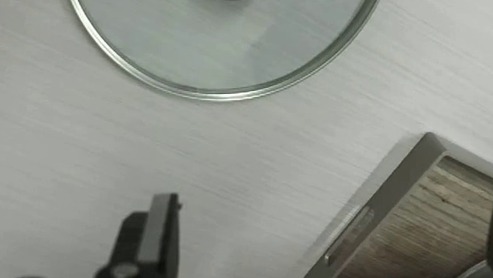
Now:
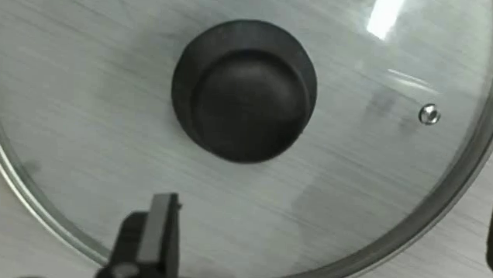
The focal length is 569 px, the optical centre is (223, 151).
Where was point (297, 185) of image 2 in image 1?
[262, 24]
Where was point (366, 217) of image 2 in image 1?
[304, 46]
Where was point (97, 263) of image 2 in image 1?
[133, 75]
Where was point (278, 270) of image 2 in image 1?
[248, 82]
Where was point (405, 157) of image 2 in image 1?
[328, 5]
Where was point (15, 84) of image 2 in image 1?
out of view
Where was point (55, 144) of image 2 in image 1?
out of view
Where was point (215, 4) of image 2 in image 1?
out of view
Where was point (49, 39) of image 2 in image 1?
out of view
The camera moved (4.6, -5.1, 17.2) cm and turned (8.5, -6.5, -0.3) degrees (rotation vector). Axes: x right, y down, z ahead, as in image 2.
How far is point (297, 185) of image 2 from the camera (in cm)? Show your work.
Match in image 1: (262, 24)
Lens distortion: small
Corrected for the turn = (262, 24) rotated by (-8.5, 6.5, 0.3) degrees = (327, 110)
Shift in y = 110 - 185 = -75 px
Pixels from centre = 110 - 151 = -41 px
Depth = (focal length * move down - pixels from centre * move ahead) / shift = (569 * (-5.1) - (-41) * 17.2) / (-75) = (-2901.9 - (-705.2)) / (-75) = -2196.7 / (-75) = 29.3 cm
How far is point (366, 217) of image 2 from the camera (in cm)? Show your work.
Match in image 1: (304, 46)
Lens distortion: small
Corrected for the turn = (304, 46) rotated by (-8.5, 6.5, 0.3) degrees = (370, 131)
Shift in y = 131 - 217 = -86 px
Pixels from centre = 131 - 151 = -20 px
Depth = (focal length * move down - pixels from centre * move ahead) / shift = (569 * (-5.1) - (-20) * 17.2) / (-86) = (-2901.9 - (-344)) / (-86) = -2557.9 / (-86) = 29.7 cm
